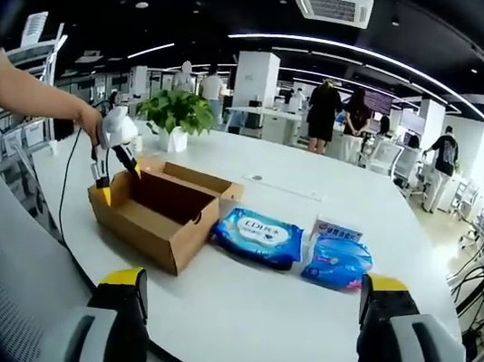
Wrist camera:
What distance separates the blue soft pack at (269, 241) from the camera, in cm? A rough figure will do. Approximately 36 cm.
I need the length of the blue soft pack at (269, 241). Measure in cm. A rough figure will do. It comes to about 17 cm.
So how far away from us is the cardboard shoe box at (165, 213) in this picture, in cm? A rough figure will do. 44 cm, roughly.
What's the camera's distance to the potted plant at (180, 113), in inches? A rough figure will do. Approximately 30 in.
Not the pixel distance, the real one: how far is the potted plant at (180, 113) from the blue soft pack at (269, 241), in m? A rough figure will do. I get 0.68 m.
